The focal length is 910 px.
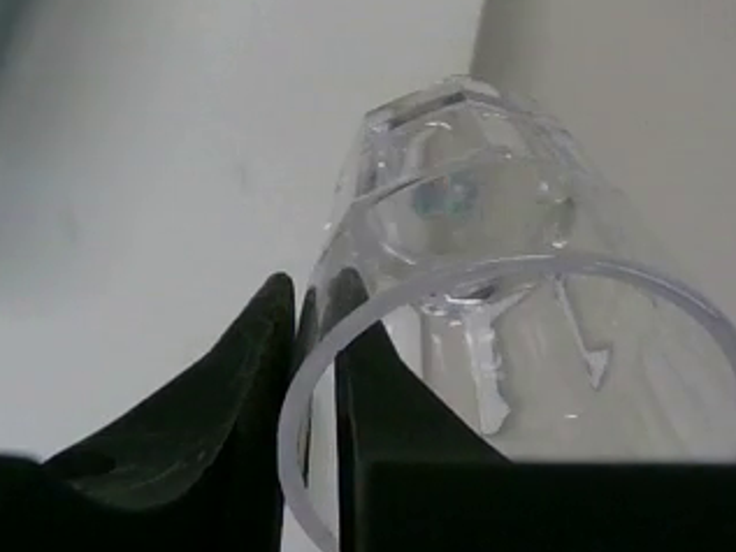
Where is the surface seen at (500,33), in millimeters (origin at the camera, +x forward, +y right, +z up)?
(645, 95, 175)

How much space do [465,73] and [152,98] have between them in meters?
0.227

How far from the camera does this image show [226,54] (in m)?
0.530

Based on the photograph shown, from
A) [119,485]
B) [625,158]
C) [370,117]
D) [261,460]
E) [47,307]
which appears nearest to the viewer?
[119,485]

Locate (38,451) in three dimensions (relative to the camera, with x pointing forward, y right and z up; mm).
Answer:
(464, -165, -87)

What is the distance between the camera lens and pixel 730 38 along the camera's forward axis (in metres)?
0.480

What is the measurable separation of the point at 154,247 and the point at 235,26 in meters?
0.143

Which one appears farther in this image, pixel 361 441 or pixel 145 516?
pixel 361 441

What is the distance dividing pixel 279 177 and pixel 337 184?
38 mm

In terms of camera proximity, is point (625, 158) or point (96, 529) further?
point (625, 158)

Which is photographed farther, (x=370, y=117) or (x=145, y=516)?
(x=370, y=117)

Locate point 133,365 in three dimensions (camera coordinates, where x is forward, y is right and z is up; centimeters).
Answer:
(49.1, -12.5, -4.7)

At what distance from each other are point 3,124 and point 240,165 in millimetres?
133

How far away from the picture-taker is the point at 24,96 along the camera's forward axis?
0.468m

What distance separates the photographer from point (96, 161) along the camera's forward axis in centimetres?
48.7

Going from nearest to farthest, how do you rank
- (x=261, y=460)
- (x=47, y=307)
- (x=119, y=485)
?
(x=119, y=485) < (x=261, y=460) < (x=47, y=307)

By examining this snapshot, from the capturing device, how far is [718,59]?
1.580ft

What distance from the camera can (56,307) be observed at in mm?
472

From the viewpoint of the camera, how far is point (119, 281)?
19.27 inches

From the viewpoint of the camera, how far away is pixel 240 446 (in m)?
0.083

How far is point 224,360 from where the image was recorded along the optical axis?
0.351 feet

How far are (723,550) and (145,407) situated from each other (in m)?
0.069

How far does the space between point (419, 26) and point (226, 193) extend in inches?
7.36
